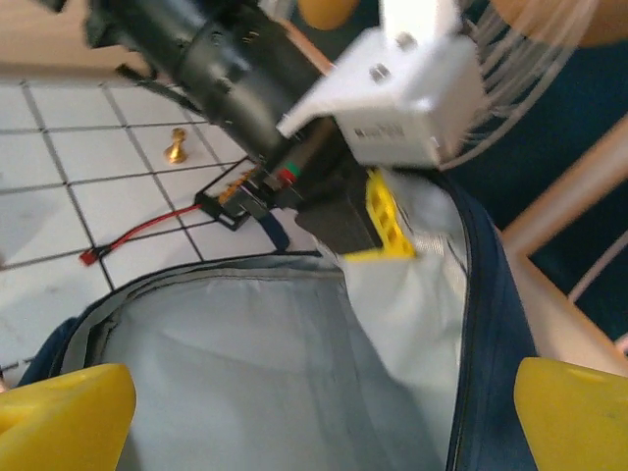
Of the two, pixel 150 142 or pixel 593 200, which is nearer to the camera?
pixel 593 200

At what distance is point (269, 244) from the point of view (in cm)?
50.6

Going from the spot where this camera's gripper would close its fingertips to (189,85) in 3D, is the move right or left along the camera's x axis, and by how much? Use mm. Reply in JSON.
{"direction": "left", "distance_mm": 60}

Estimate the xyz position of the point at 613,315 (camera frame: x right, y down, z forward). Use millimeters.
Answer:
(354, 89, 452)

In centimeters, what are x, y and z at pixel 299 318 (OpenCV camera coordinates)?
(-1.5, 8.3, 40.7)

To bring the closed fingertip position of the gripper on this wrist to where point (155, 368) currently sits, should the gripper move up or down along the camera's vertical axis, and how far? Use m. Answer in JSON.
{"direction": "down", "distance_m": 0.075}

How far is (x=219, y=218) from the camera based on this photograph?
49.4 centimetres

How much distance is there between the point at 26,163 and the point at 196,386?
33.7 cm

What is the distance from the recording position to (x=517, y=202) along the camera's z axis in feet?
1.657

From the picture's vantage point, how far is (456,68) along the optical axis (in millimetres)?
125

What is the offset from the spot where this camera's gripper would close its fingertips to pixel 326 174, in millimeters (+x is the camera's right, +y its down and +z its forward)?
(4, -65, 88)

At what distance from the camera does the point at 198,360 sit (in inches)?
13.56

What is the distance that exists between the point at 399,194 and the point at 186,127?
50.1 centimetres

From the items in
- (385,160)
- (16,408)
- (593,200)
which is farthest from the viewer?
(593,200)

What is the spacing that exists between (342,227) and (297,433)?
0.725ft

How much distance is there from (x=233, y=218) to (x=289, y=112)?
1.074 ft

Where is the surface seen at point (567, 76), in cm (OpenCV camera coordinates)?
(28.9, -18.6, 43.6)

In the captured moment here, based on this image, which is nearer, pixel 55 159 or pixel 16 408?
pixel 16 408

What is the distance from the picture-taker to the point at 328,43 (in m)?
0.685

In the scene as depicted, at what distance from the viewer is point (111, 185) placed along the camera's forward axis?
47.1 centimetres

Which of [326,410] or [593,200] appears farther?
[593,200]

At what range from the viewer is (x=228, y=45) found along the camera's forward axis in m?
0.169

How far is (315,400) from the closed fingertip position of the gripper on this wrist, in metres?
0.291

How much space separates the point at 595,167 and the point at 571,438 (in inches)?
18.33

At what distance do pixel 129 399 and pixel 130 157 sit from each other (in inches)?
19.19

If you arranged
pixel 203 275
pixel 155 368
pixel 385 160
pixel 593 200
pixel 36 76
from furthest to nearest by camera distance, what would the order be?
pixel 36 76 > pixel 593 200 > pixel 203 275 > pixel 155 368 > pixel 385 160

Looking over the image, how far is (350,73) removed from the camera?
14.2 cm
